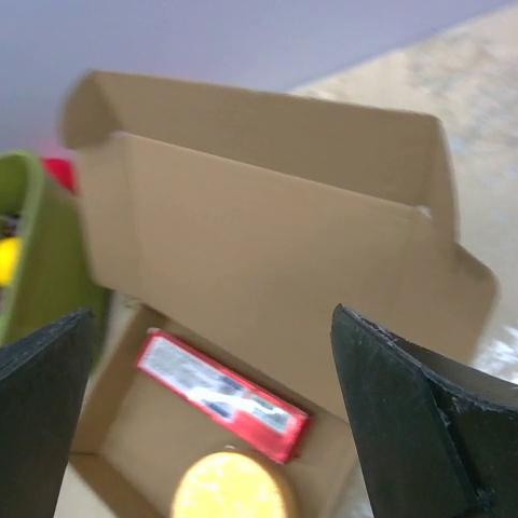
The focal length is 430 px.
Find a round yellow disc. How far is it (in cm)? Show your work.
Position in the image: (229, 485)
Edges: (179, 484), (287, 484)
Span in the image = 287 − 179 = 108 px
Actual span ≈ 9.9 cm
Depth = focal length × actual span ÷ span in the image = 430 × 9.9 ÷ 108 = 39.4 cm
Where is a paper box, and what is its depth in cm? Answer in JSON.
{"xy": [247, 210], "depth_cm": 31.0}
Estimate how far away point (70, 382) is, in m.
0.12
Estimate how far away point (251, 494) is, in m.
0.36
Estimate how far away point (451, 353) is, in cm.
23.4
